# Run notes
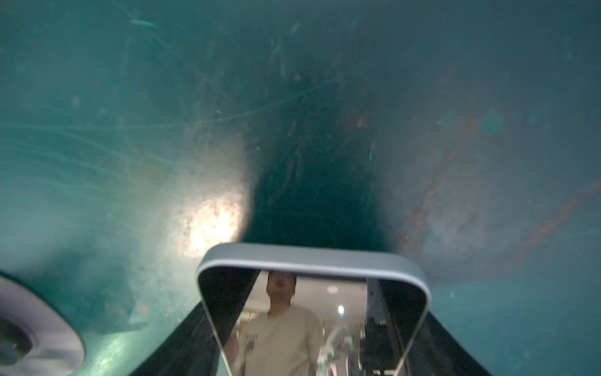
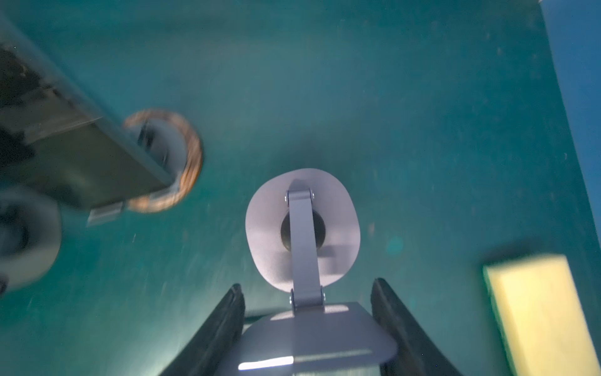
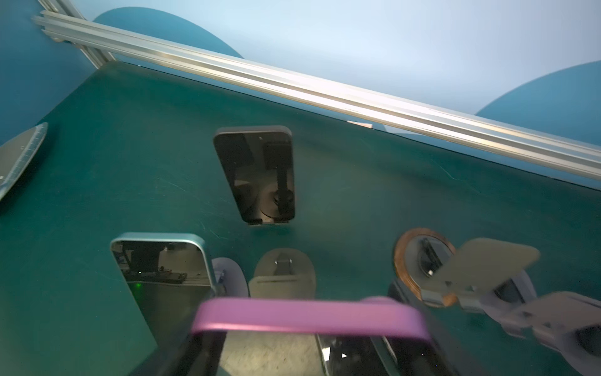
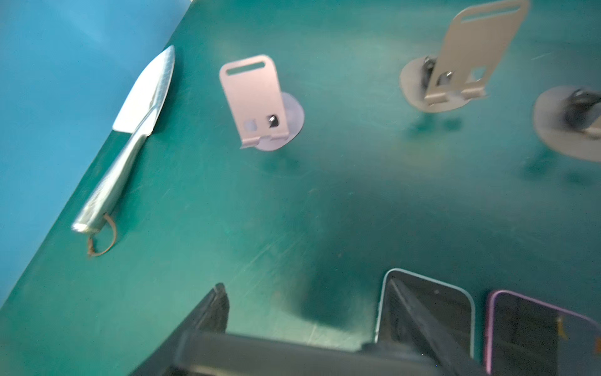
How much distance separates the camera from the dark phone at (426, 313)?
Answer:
7.2 cm.
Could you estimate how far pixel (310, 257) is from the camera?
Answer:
22.0 cm, roughly.
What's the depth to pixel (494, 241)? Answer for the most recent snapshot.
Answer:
Pixel (494, 241) sits about 19.5 cm away.
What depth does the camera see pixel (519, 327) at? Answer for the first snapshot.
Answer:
10.1 cm.
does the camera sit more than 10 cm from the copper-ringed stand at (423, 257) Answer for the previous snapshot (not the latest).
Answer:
Yep
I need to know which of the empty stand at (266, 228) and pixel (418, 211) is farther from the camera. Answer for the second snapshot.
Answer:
Pixel (418, 211), by depth.
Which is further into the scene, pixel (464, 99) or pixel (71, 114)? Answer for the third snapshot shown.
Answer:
Pixel (71, 114) is farther.
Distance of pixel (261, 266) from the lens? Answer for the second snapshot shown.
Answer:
15.5 cm.
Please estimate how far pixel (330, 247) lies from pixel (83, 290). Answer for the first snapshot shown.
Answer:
12.7 cm or so.
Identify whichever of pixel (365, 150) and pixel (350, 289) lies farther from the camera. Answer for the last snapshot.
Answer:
Pixel (365, 150) lies farther out.
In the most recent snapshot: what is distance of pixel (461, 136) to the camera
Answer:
About 23.3 cm from the camera.
